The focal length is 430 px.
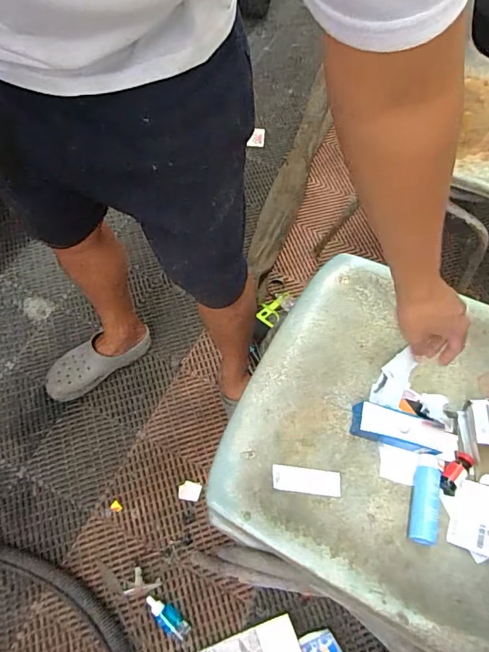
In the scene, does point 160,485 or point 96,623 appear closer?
point 96,623

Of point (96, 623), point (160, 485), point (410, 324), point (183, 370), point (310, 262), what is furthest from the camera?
point (310, 262)

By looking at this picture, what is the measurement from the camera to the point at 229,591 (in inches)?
36.60

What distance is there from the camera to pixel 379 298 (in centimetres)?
68.2

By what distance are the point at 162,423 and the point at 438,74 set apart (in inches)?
37.74

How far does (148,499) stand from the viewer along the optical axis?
3.316 ft

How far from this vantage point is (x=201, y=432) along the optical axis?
42.57 inches

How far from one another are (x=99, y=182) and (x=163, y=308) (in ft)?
2.274

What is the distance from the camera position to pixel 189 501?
1.004 meters

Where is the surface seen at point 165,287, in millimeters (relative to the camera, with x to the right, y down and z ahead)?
(-229, -112, 1261)

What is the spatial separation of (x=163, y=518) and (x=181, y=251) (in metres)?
0.671

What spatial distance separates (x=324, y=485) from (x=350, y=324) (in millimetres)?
238

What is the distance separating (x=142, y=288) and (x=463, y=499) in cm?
97.2

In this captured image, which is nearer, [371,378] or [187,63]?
[187,63]

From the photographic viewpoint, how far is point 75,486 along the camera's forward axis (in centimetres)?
101.6

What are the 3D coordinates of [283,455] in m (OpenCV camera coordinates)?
(0.051, 0.169, 0.567)

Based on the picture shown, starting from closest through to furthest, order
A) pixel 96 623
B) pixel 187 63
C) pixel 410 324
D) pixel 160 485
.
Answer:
pixel 187 63 → pixel 410 324 → pixel 96 623 → pixel 160 485

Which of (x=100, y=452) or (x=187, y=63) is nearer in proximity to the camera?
(x=187, y=63)

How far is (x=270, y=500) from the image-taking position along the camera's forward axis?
53.8 cm

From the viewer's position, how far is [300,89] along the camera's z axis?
5.489 ft

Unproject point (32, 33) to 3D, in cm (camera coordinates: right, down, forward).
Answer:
(-15.5, -21.4, 31.7)

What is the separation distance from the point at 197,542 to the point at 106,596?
0.689ft

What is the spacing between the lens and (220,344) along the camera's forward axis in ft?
3.073
